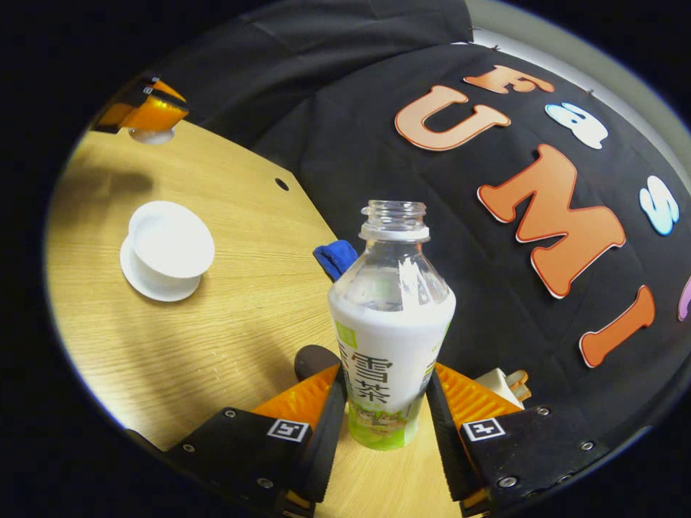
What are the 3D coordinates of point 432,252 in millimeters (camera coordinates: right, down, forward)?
(180, -15, 459)

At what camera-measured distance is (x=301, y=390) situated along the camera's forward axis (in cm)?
9.7

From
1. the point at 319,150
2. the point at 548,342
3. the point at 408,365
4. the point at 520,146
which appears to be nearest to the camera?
the point at 408,365

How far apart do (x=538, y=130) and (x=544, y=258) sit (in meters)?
0.394

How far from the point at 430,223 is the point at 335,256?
232mm

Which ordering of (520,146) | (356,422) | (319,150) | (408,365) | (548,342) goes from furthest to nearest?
(319,150) > (520,146) > (548,342) > (356,422) > (408,365)

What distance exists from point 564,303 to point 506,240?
7.88 inches

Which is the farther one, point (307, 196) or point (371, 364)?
point (307, 196)

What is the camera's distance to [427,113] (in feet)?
1.574

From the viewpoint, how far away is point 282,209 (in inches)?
18.41

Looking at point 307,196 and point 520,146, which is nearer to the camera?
point 520,146

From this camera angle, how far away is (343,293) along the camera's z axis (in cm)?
8.0

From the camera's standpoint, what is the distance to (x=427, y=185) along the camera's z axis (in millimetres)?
471

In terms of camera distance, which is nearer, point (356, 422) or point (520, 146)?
point (356, 422)

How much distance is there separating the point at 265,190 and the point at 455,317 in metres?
0.517

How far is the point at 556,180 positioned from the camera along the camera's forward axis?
0.317m

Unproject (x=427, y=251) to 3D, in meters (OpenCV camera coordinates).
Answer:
(0.173, -0.019, 0.464)

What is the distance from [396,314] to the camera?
68 millimetres

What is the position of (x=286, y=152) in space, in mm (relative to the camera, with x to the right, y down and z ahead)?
(-204, -387, 665)

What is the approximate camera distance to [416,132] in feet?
1.607

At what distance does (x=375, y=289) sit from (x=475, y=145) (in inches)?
21.52

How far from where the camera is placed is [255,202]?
0.408m

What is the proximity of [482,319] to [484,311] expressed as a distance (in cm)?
1.8
